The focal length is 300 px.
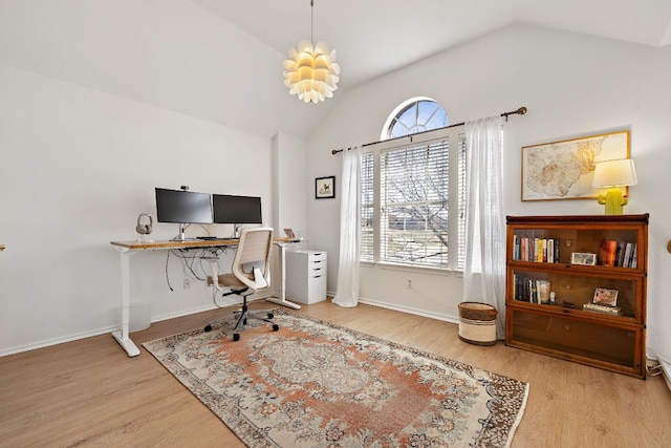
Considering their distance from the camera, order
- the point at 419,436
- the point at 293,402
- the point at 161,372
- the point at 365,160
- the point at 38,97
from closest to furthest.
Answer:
1. the point at 419,436
2. the point at 293,402
3. the point at 161,372
4. the point at 38,97
5. the point at 365,160

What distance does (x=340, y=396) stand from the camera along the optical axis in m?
1.92

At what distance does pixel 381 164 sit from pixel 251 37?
2.09 meters

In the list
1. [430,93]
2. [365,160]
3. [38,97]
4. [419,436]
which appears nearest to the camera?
[419,436]

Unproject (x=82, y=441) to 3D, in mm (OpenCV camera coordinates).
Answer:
(-1293, 1108, 1534)

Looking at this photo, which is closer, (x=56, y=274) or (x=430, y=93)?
(x=56, y=274)

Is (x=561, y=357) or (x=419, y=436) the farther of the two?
(x=561, y=357)

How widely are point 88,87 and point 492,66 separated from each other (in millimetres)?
4035

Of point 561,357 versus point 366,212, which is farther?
point 366,212

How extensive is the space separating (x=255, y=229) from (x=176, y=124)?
180 cm

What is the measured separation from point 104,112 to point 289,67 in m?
2.17

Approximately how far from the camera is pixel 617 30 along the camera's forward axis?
2322 millimetres

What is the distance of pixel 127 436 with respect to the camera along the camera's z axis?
1.56 meters

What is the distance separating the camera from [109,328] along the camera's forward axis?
3.08 meters

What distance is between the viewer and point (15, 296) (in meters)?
2.59

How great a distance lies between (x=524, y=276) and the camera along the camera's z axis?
107 inches

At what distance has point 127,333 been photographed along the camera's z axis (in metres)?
2.77

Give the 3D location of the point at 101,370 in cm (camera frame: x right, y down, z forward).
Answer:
(-177, 111, 227)

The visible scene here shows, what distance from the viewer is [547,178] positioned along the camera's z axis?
274cm

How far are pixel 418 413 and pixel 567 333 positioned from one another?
1664mm

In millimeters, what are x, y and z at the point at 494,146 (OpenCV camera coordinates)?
(1572, -768, 2975)

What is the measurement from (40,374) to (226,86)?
3192 mm

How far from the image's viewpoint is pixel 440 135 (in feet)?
11.3
